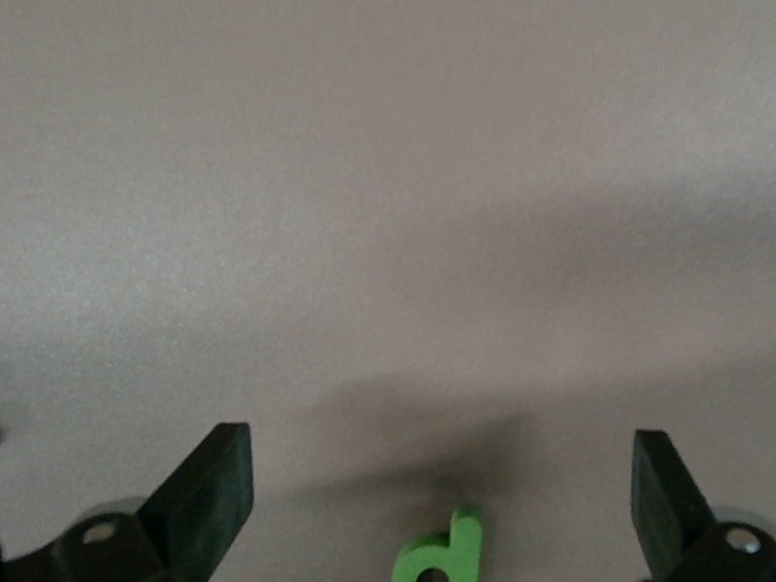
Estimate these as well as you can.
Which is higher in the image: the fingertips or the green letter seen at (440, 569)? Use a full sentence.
In the image, the fingertips appear higher than the green letter seen at (440, 569).

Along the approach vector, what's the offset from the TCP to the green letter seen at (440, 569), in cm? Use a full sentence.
The forward distance from the fingertips along the gripper's axis to the green letter seen at (440, 569) is 2.3cm.

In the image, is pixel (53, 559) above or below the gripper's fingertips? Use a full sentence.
In the image, pixel (53, 559) is below the gripper's fingertips.

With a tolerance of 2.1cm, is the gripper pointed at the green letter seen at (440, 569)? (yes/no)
no

